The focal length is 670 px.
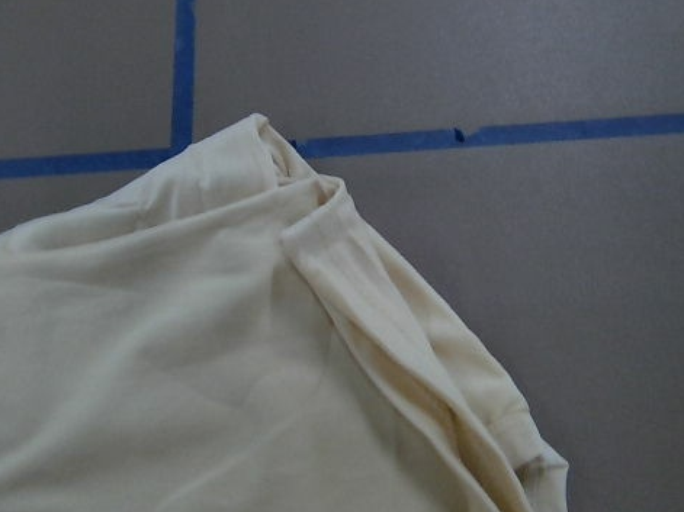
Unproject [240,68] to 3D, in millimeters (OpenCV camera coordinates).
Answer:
(-48, -89, 323)

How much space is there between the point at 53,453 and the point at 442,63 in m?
0.233

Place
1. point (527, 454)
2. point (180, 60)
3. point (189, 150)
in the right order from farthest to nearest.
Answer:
point (180, 60) > point (189, 150) > point (527, 454)

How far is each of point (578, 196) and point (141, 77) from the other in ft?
0.688

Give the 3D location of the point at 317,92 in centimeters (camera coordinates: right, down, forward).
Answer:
(-1.1, -7.6, 31.5)

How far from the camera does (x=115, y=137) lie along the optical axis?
0.315 meters

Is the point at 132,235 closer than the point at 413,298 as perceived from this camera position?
No

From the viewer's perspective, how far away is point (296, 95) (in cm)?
31.5

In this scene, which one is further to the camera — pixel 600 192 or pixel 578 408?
pixel 600 192

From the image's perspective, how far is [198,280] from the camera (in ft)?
0.920

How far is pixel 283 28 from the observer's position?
1.079 ft

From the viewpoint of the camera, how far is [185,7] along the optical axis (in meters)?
0.338

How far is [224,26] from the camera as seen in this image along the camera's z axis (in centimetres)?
33.2

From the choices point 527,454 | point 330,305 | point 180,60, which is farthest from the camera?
point 180,60

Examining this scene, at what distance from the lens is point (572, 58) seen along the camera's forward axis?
0.311 m

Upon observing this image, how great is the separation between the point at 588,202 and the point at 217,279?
0.162 metres

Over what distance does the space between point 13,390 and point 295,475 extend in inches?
4.53

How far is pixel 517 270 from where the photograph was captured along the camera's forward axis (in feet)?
0.911

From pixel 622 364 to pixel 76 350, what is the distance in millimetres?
217

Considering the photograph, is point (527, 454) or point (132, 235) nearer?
point (527, 454)

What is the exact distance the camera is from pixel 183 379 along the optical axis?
0.266m

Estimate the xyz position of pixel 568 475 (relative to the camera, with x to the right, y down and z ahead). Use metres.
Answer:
(0.086, 0.083, 0.248)

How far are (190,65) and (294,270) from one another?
11.9 cm
